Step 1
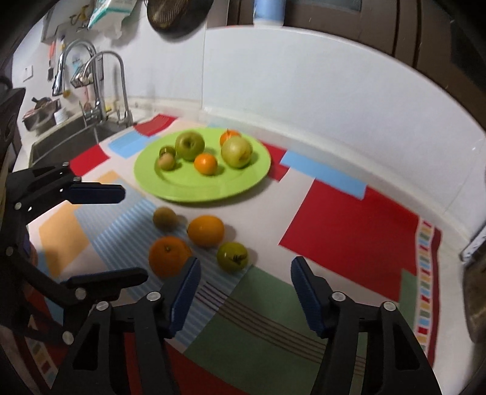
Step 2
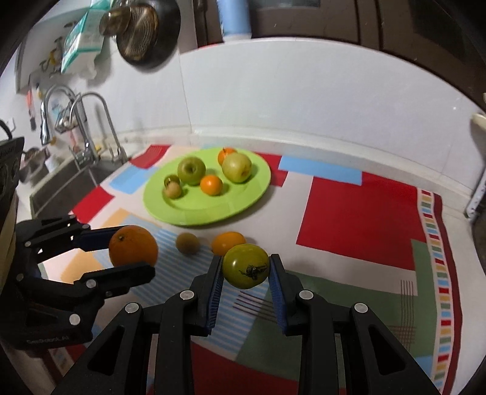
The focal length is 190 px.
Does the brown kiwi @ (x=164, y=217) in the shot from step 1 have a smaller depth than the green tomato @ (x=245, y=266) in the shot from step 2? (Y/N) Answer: N
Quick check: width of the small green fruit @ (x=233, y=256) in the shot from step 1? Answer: 29 mm
